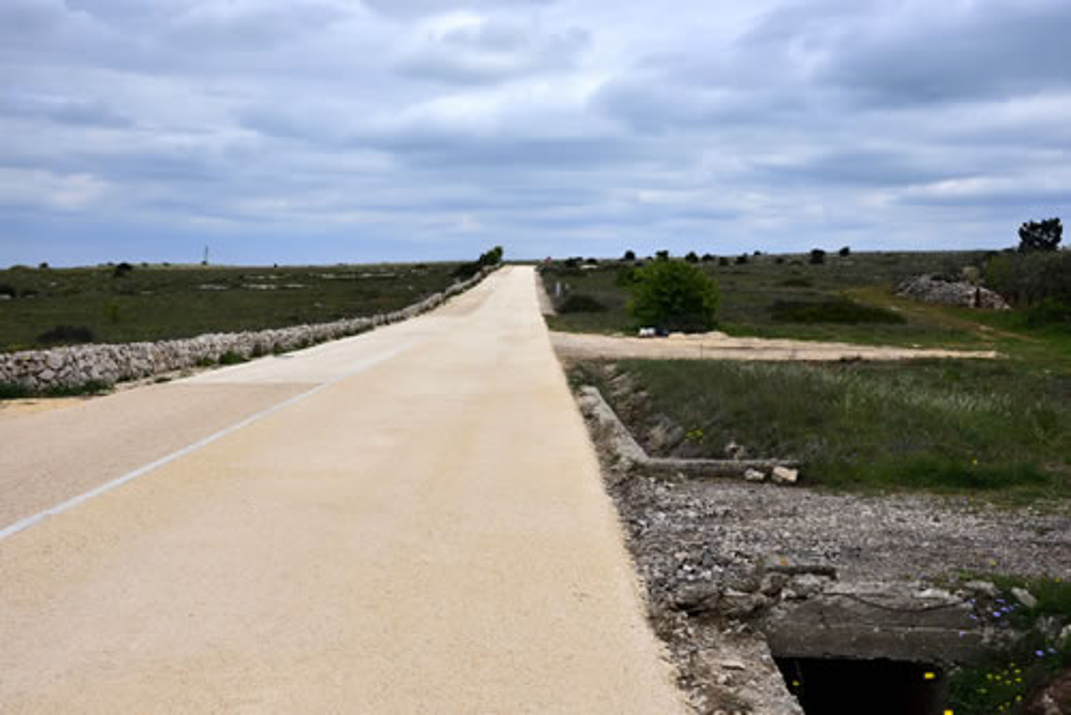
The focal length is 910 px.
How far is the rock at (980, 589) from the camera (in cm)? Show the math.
Endpoints: (964, 587), (997, 590)
Real size: about 20.2 cm
Size in pixels = sqrt((997 - 964)^2 + (590 - 587)^2) = 33 px
Distance from the camera = focal length * real size / size in pixels = 910 * 20.2 / 33 = 557.0 cm
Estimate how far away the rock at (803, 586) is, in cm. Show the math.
Endpoints: (785, 588), (830, 582)
Real size: about 28.5 cm
Size in pixels = sqrt((830 - 785)^2 + (588 - 582)^2) = 45 px
Distance from the camera = focal length * real size / size in pixels = 910 * 28.5 / 45 = 576.3 cm
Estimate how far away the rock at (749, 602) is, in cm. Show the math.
Endpoints: (721, 598), (771, 603)
Real size: about 31.5 cm
Size in pixels = sqrt((771 - 721)^2 + (603 - 598)^2) = 50 px
Distance from the camera = focal length * real size / size in pixels = 910 * 31.5 / 50 = 573.3 cm
